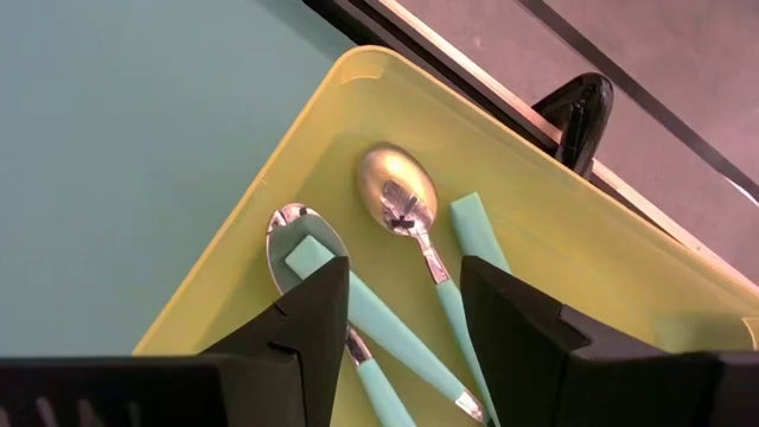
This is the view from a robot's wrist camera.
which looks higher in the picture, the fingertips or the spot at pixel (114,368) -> The fingertips.
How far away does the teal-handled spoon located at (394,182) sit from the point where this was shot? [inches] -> 7.6 inches.
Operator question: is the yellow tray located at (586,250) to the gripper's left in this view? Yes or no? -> No.
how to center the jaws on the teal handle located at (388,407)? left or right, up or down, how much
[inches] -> 0.2 inches left, 3.7 inches down.
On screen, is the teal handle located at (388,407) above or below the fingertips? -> Below.
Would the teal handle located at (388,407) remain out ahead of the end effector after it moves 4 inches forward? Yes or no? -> No.
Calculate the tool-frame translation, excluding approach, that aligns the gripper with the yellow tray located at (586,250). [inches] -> 4.2 inches right, 1.5 inches down.
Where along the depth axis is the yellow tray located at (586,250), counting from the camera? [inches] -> 8.5 inches.
